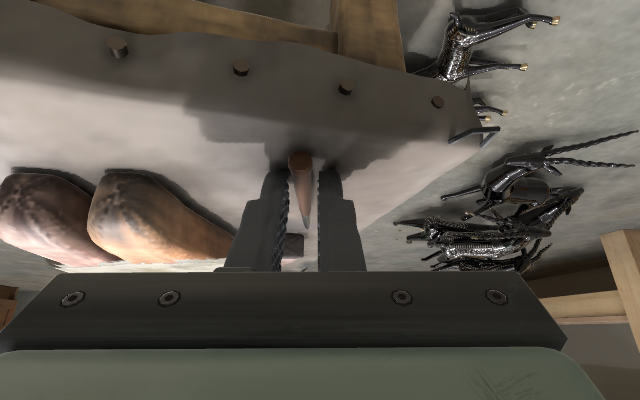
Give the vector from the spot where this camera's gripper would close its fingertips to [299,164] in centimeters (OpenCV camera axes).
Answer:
(0.0, -0.9, -2.5)

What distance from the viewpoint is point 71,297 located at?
0.070 metres

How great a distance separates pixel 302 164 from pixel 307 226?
0.098 m

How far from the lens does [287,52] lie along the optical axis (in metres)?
0.132

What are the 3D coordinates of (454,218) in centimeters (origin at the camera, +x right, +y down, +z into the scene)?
(34.5, 4.7, 82.9)

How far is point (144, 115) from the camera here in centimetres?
11.8

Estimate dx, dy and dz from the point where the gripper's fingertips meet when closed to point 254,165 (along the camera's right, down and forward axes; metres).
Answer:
(-0.023, -0.010, -0.009)

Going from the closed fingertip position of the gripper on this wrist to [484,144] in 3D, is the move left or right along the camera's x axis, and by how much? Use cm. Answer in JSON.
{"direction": "right", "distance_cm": 7.9}

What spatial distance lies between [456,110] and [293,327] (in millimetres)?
125

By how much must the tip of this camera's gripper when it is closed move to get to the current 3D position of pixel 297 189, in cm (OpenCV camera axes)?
(-0.3, 0.1, -0.2)

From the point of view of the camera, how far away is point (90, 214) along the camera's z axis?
0.485 ft

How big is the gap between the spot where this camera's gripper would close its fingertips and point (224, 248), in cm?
10.1

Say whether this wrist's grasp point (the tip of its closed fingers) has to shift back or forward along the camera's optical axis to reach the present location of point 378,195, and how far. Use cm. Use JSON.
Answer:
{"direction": "forward", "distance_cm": 2.7}

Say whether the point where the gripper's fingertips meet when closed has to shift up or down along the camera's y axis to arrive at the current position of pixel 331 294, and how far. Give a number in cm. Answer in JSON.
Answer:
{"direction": "down", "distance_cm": 2.7}

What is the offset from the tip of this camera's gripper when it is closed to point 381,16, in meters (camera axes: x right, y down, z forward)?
(0.045, -0.104, 0.031)

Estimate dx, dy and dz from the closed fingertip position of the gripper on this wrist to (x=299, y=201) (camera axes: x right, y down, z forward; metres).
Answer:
(-0.003, 0.007, 0.015)

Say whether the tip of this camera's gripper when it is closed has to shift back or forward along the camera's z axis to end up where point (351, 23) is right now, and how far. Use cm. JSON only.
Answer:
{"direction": "forward", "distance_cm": 2.3}

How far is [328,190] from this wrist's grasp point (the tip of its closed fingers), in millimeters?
27

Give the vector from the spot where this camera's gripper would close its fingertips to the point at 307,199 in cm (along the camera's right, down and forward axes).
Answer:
(0.2, 0.6, 1.1)
